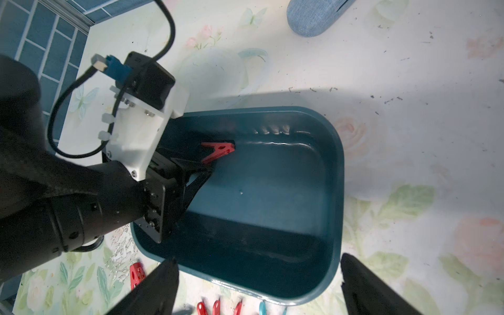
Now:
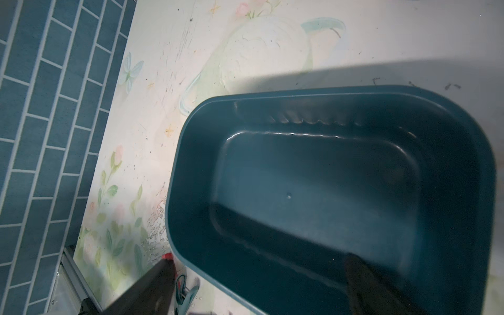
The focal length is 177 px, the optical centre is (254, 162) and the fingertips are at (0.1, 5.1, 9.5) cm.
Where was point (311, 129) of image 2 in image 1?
[253, 138]
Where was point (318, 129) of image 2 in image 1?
[257, 138]
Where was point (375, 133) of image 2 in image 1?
[295, 138]
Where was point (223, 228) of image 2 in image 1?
[190, 228]
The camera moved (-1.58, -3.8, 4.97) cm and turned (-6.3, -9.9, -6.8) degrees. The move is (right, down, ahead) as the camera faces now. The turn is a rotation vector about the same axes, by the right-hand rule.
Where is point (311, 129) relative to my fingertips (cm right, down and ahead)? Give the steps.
Match in image 1: (253, 138)
Lens distortion: small
Without the rotation = (253, 138) rotated by (6.3, 9.9, 6.8) degrees = (288, 119)
Shift in x = 288 - 311 = -23 px
Pixels from centre = 288 - 254 = 34 px
Depth = (focal length * move right - pixels from centre * move ahead) / shift = (177 * (-1.58) - 34 * 4.97) / (-23) = (-279.66 - 168.98) / (-23) = -448.64 / (-23) = 19.5 cm
Right of the camera ~ 6.3 cm
Down from the camera ~ -3.4 cm
Offset = (right, down, depth) - fingertips = (6.3, -3.4, 19.5) - (0.1, 5.1, 9.5) = (6.2, -8.5, 10.0) cm
Is that point where the fingertips would close? no
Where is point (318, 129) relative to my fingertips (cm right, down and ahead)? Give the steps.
Match in image 1: (257, 138)
Lens distortion: small
Without the rotation = (257, 138) rotated by (6.3, 9.9, 6.8) degrees = (293, 120)
Shift in x = 293 - 318 = -25 px
Pixels from centre = 293 - 254 = 39 px
Depth = (focal length * move right - pixels from centre * move ahead) / shift = (177 * (-1.58) - 39 * 4.97) / (-25) = (-279.66 - 193.83) / (-25) = -473.49 / (-25) = 18.9 cm
Right of the camera ~ 6.8 cm
Down from the camera ~ -3.4 cm
Offset = (right, down, depth) - fingertips = (6.8, -3.4, 18.9) - (0.1, 5.1, 9.5) = (6.7, -8.5, 9.4) cm
Is that point where the fingertips would close? no
